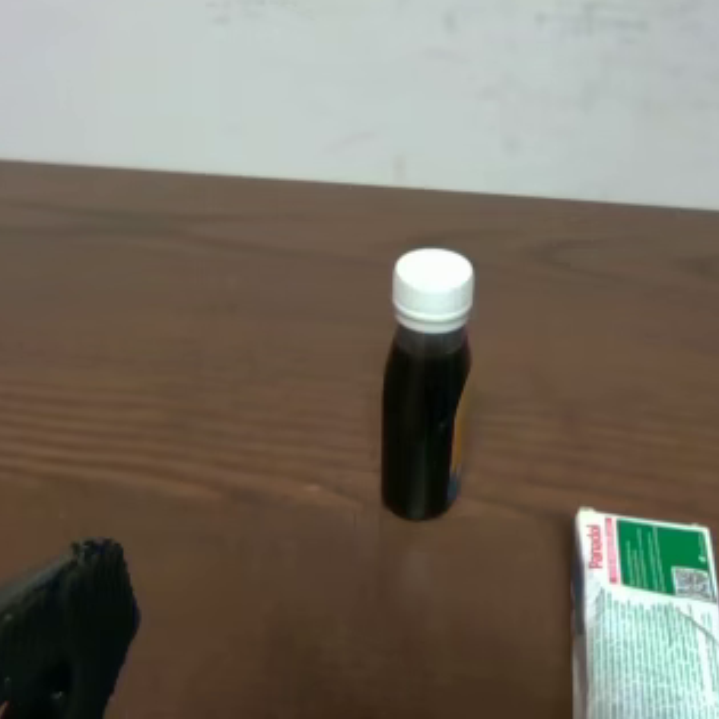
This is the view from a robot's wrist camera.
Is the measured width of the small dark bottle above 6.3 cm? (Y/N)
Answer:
N
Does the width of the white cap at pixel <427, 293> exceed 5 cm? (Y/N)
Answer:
N
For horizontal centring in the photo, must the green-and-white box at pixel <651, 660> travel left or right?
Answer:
Left
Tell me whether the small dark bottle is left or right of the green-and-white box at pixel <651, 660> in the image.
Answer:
Left
